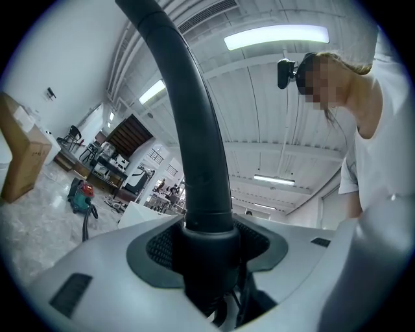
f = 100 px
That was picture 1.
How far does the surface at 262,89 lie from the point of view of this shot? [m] 1.21 m.
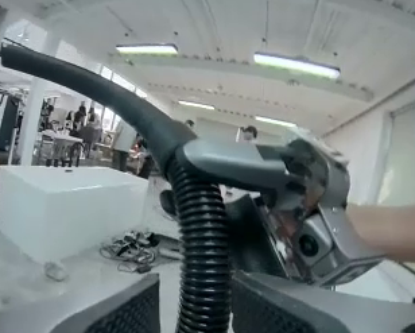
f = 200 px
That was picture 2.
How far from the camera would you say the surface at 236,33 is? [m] 2.75 m.
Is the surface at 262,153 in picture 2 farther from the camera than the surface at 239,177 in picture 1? Nope.
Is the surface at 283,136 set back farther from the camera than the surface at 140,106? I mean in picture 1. Nope.
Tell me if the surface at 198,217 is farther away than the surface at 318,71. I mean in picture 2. Nope.
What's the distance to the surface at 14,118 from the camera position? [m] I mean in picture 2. 2.85 m.
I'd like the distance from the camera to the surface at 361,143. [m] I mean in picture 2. 3.50 m.
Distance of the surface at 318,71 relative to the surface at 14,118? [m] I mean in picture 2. 5.14 m.
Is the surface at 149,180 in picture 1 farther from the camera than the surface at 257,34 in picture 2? Yep.
